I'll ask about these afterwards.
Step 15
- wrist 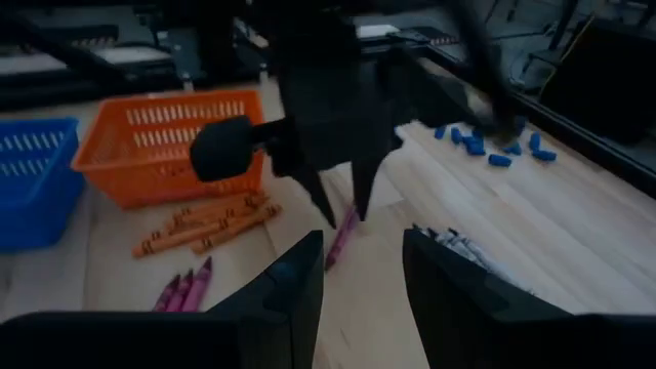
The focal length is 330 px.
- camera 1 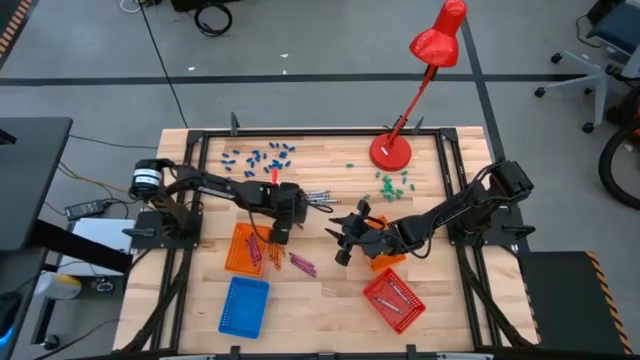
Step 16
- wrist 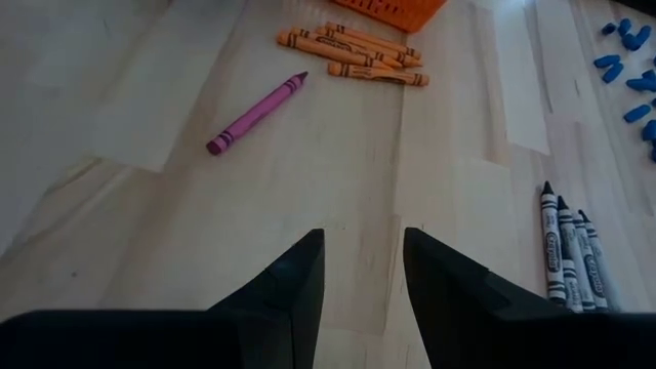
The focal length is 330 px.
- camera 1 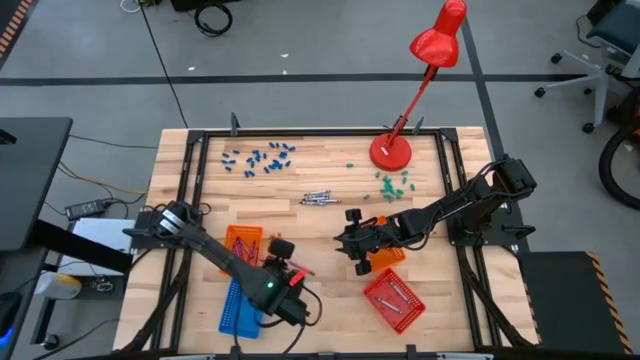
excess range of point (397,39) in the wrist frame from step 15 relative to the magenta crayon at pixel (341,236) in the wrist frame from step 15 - 34.0 cm
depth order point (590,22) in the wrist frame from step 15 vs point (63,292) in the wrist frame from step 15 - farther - point (590,22) in the wrist frame from step 15
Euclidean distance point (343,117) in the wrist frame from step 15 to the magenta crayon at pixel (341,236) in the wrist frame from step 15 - 13.9 cm
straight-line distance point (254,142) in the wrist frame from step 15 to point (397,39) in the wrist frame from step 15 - 49.6 cm
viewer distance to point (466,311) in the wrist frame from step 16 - 6.5 cm
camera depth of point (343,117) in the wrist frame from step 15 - 16.6 cm
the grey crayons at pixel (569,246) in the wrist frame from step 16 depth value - 22.9 cm
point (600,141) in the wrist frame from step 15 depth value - 39.2 cm
